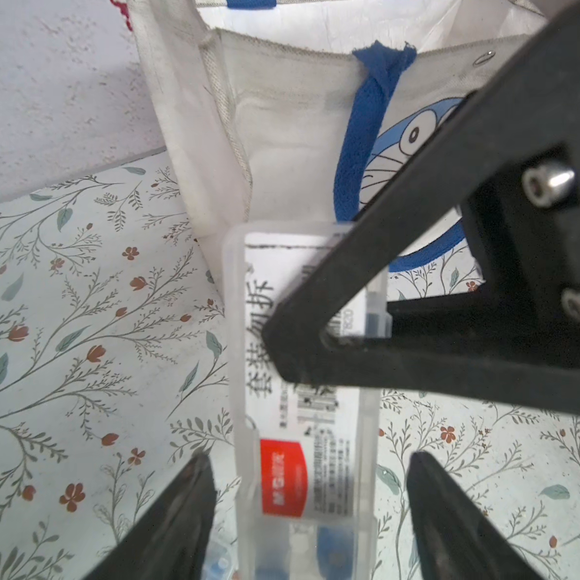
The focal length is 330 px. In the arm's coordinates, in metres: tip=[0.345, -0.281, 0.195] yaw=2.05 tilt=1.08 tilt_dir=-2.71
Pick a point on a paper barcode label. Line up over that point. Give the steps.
Paper barcode label: pixel (305, 418)
Where the gripper would land: (296, 505)
Error right in the image ≈ -0.005 m (measured in the arm's xy plane; from this camera angle, the point appears right of the landing spot)
Error up in the image ≈ 0.012 m
Image right, in the arm's axes = (cos(yaw), sin(yaw)) = (cos(2.05), sin(2.05)) = (-0.461, 0.887)
Image up, in the arm's axes = (-sin(yaw), cos(yaw)) = (-0.887, -0.461)
Move = error right · image right + error up · image up = -0.005 · (-0.461, 0.887) + 0.012 · (-0.887, -0.461) = (-0.008, -0.010) m
Goal = tip + move = (0.345, -0.281) + (-0.008, -0.010) = (0.337, -0.291) m
Length of the move = √((-0.008)² + (-0.010)²) = 0.013 m
Lined up before the move (within 0.02 m)? 0.013 < 0.02, so yes
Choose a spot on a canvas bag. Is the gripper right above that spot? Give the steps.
Canvas bag: pixel (256, 78)
Where the gripper would land: (296, 505)
Error right in the image ≈ -0.030 m
Error up in the image ≈ 0.127 m
Image right, in the arm's axes = (cos(yaw), sin(yaw)) = (cos(2.05), sin(2.05)) = (-0.461, 0.887)
Image up, in the arm's axes = (-sin(yaw), cos(yaw)) = (-0.887, -0.461)
Move = error right · image right + error up · image up = -0.030 · (-0.461, 0.887) + 0.127 · (-0.887, -0.461) = (-0.099, -0.085) m
Goal = tip + move = (0.345, -0.281) + (-0.099, -0.085) = (0.246, -0.366) m
Length of the move = √((-0.099)² + (-0.085)²) = 0.130 m
Lined up (within 0.02 m)? 0.130 ≥ 0.02, so no
